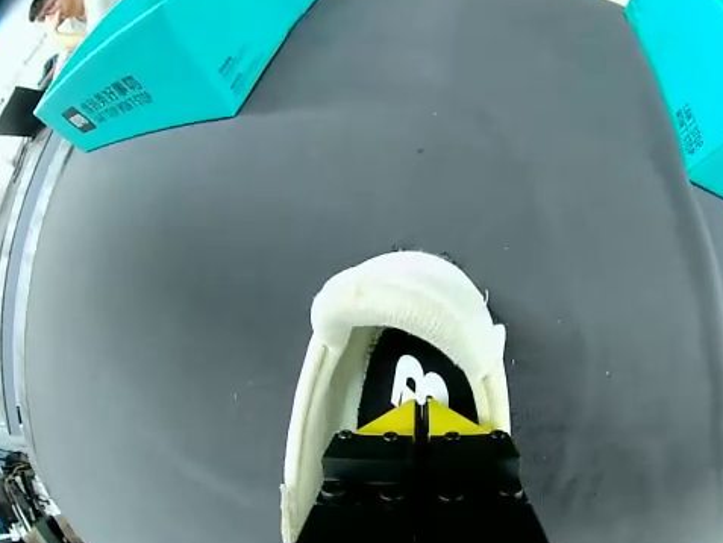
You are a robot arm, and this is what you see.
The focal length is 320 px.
1. how far the surface at (x=631, y=120) from the surface at (x=419, y=219)
(in inches) Leave out the unit.
8.4
2. Report the depth value at the surface at (x=631, y=120). (in inches) Leave out the unit.
6.9
3. the depth at the surface at (x=419, y=219)? (in inches) Leave out the unit.
7.6
4. Can you tell how much farther the camera is from the surface at (x=158, y=304) than from the surface at (x=500, y=322)? (in inches) Leave out the unit.
2.3
